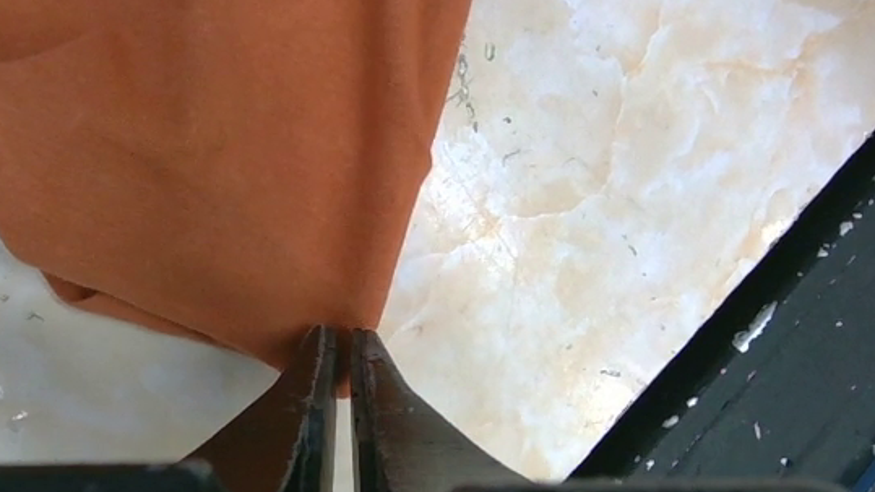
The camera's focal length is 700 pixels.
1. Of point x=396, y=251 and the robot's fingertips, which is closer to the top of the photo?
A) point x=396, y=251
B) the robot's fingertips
A
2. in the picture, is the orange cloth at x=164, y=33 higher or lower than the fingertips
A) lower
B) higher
B
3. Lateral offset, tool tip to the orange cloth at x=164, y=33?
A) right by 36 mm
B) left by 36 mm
B
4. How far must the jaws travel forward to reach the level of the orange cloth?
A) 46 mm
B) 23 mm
A
